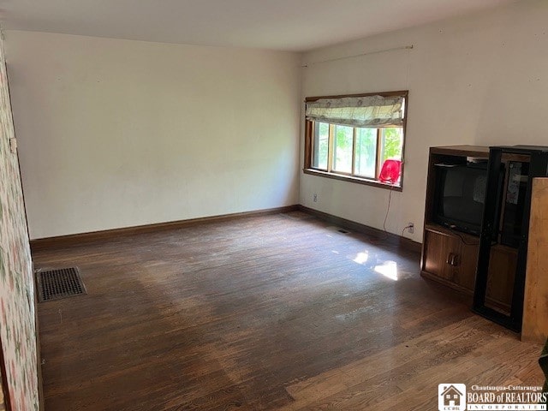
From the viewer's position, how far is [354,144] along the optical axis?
214 inches

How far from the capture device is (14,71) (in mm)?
4402

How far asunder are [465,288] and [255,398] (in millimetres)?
2126

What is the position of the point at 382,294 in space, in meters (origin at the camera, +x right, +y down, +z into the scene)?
(0.92, 0.76, 3.46)

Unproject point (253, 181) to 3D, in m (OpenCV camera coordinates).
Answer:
(-0.30, -0.35, 6.11)

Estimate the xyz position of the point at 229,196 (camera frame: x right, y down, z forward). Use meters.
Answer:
(-0.66, -0.13, 5.96)

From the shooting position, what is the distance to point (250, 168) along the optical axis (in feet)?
19.8

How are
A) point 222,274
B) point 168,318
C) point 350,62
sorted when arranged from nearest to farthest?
point 168,318 < point 222,274 < point 350,62

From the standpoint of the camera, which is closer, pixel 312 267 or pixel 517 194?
pixel 517 194

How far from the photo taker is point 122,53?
4.90 metres

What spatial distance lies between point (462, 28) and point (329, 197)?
2.74 meters

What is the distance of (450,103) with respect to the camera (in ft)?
13.4

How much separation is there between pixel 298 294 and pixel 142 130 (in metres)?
3.06

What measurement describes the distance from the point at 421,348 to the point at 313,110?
4.02 m

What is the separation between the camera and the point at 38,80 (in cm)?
451

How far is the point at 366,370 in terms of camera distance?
8.01ft

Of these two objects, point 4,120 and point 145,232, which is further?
point 145,232

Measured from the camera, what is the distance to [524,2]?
3.38 m

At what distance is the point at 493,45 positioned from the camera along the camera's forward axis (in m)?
3.65

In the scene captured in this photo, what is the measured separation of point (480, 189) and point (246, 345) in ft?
7.36

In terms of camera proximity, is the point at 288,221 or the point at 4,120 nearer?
the point at 4,120

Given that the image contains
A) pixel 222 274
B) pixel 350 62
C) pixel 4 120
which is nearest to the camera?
pixel 4 120

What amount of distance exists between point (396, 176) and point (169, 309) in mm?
3025
